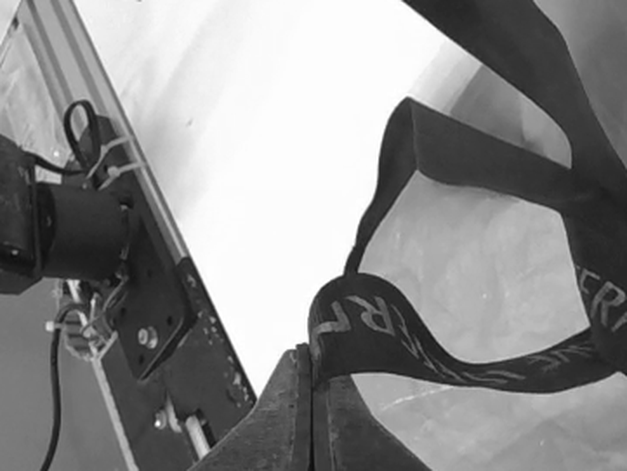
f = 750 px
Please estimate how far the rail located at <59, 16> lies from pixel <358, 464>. ~62.7 centimetres
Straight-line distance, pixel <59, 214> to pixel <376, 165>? ~21.1 centimetres
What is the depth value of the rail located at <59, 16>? ~63.8 centimetres
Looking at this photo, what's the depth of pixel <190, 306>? ~46.1 centimetres
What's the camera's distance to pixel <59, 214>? ~46.6 centimetres
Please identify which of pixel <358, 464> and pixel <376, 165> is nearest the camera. Pixel <358, 464>
